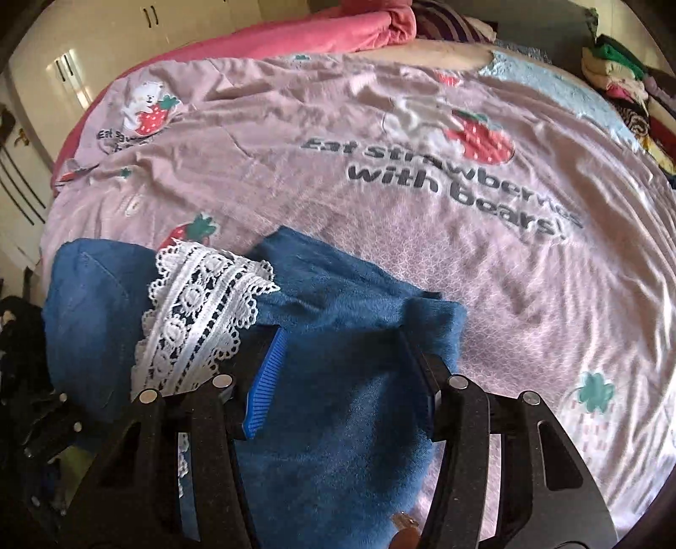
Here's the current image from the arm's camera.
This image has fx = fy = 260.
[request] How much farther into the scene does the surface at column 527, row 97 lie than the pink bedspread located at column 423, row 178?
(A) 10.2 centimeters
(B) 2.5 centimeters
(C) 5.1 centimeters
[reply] (A) 10.2 centimeters
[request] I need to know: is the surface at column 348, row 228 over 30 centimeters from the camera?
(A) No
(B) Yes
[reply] (A) No
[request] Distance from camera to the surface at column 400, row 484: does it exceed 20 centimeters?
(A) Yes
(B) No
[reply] (B) No
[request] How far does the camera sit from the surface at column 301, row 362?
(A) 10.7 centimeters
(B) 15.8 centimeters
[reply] (A) 10.7 centimeters
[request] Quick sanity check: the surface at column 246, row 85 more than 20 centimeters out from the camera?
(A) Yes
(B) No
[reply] (A) Yes
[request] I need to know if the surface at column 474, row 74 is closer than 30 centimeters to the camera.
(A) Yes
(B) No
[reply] (B) No
